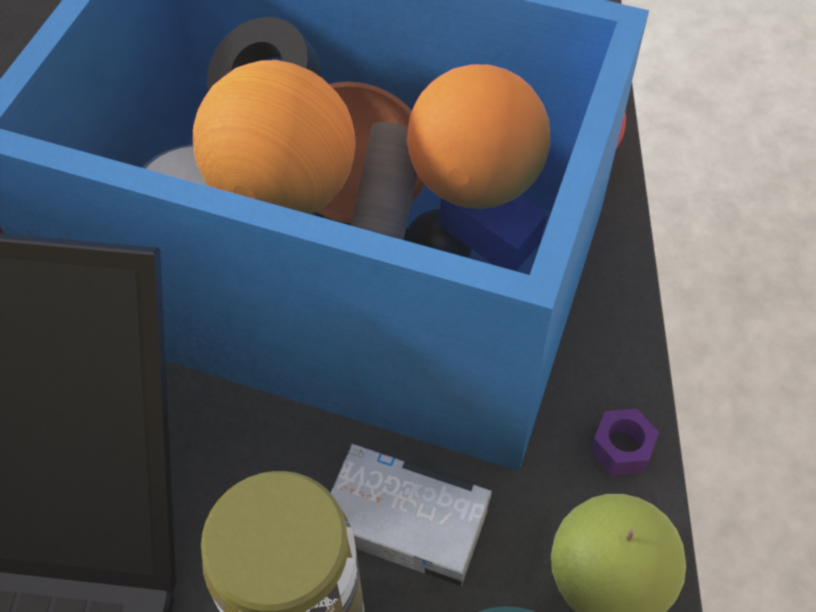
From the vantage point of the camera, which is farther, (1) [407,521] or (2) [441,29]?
(2) [441,29]

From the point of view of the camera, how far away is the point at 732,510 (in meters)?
1.547

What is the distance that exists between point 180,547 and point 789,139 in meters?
1.688

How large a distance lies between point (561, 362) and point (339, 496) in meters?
0.162

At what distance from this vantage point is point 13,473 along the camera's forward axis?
0.515 metres

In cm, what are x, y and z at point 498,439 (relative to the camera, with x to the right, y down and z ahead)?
(4.9, 7.3, 56.2)

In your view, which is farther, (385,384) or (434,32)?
(434,32)

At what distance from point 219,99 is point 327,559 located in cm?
22.9

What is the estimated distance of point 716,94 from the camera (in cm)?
201.7

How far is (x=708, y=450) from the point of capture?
1601 millimetres

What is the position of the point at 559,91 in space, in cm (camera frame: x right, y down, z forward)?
(8.7, -12.4, 59.5)

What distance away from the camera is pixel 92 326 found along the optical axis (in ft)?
1.563

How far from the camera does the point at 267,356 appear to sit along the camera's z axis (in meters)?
0.575

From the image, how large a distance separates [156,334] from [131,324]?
0.012 m

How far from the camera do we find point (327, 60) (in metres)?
0.640

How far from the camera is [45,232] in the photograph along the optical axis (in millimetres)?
544

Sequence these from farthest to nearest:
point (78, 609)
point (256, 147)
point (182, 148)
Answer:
point (182, 148) → point (78, 609) → point (256, 147)
